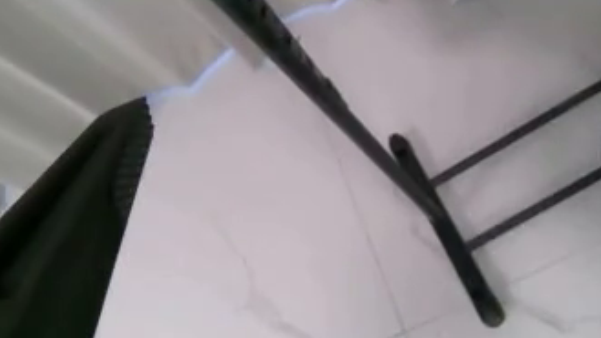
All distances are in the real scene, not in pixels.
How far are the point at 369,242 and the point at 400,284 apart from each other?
10.8cm

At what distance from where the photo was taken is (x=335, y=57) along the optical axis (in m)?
1.41

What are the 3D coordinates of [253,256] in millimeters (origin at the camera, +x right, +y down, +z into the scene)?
(-99, 189, 1300)

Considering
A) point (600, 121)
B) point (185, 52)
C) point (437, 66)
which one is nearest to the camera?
point (600, 121)

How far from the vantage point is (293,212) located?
4.259 ft

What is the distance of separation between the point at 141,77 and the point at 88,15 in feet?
0.87

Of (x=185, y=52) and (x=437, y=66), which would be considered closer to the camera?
(x=437, y=66)

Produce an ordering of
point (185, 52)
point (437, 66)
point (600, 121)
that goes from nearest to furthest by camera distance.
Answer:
point (600, 121) → point (437, 66) → point (185, 52)

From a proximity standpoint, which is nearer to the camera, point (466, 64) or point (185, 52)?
point (466, 64)

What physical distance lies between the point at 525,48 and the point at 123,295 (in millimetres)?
1048

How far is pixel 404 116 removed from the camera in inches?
49.69

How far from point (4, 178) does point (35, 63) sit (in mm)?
421

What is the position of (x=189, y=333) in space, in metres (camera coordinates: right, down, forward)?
(-0.234, 0.350, 1.300)

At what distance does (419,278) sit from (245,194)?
18.07 inches

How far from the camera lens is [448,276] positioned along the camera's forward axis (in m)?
1.09

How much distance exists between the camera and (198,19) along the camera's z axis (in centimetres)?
133.6

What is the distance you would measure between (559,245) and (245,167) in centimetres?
71.2

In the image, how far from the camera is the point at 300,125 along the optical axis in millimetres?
1386

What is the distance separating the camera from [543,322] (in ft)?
3.24

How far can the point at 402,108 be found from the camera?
1.27 m

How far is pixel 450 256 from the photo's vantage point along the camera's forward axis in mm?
1070

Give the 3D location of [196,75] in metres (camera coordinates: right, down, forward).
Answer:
(-0.275, -0.250, 1.594)
